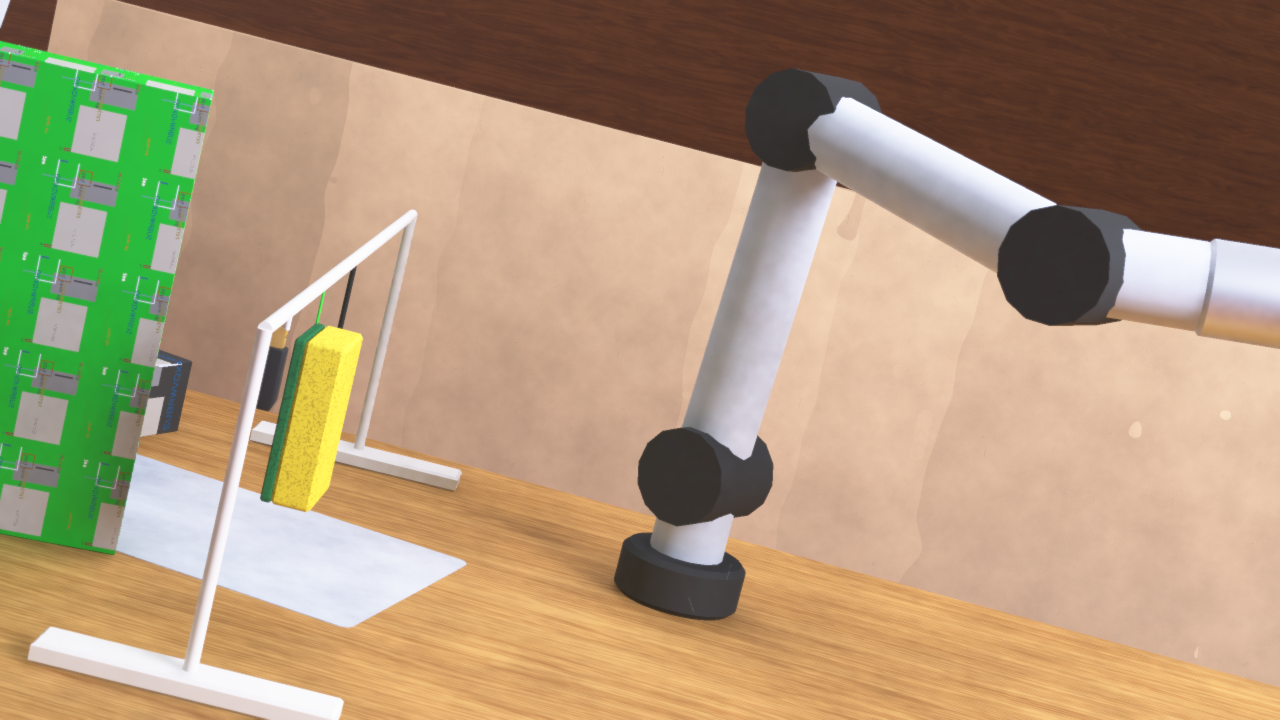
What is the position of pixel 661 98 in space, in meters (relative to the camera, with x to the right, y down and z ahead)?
(0.049, -0.592, 5.090)

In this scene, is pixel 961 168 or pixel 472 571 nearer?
pixel 961 168

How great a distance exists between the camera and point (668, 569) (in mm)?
1520

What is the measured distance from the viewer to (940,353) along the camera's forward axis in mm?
1973

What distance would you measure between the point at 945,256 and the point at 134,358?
84.9cm

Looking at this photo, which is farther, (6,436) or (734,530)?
(734,530)

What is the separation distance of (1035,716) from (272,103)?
3.001 ft

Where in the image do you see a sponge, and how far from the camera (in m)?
[311, 417], 1.266 m

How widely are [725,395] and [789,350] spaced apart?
1.582 ft

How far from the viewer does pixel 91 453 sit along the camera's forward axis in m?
1.34

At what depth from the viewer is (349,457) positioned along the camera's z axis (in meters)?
1.70

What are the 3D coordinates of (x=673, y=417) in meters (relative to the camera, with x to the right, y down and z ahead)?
(0.030, 0.051, 2.012)

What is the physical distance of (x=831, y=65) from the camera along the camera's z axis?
17.277ft

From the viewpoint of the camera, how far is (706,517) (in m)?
1.51

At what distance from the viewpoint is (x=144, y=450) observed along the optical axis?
160.8 centimetres

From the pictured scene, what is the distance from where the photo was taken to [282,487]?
4.177 feet

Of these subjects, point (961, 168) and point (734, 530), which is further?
point (734, 530)

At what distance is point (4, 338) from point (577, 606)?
41.3 cm
